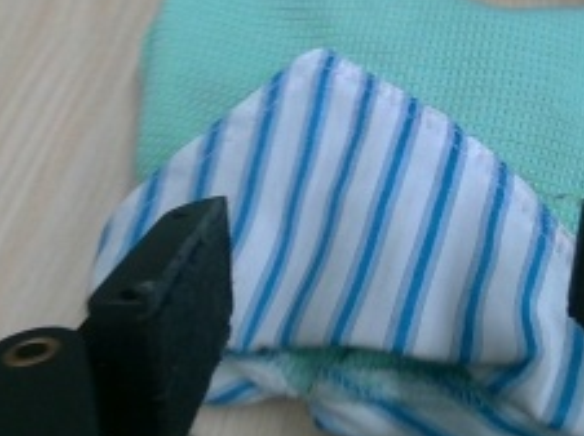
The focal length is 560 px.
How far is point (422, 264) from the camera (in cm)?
13.2
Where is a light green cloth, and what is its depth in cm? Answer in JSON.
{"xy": [569, 86], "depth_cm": 15.7}
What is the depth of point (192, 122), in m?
0.16
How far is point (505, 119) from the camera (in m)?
0.15
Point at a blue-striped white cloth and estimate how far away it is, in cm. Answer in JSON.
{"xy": [404, 326], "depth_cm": 12.8}
